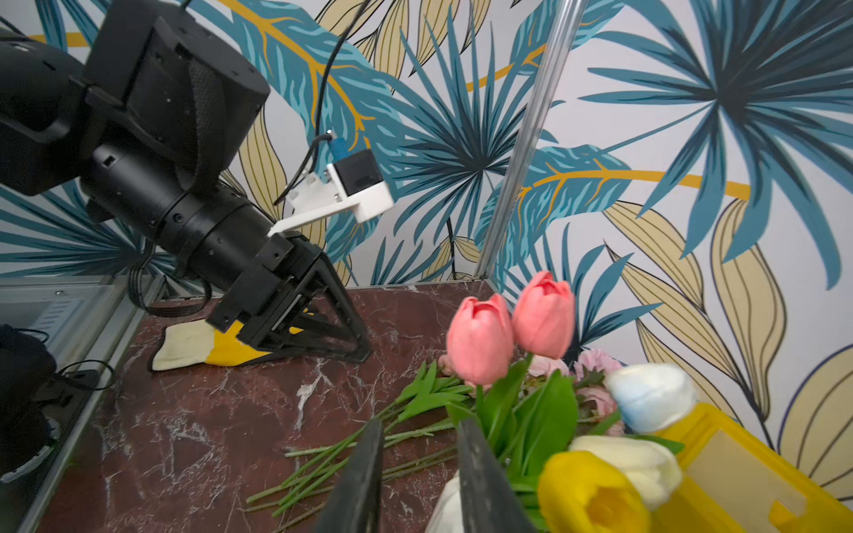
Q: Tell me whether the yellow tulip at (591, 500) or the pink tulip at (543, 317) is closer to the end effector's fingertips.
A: The yellow tulip
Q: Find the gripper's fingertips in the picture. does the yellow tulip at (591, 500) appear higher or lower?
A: Lower
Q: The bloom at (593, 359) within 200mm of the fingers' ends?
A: No
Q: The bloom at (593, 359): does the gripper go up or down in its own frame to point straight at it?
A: Down
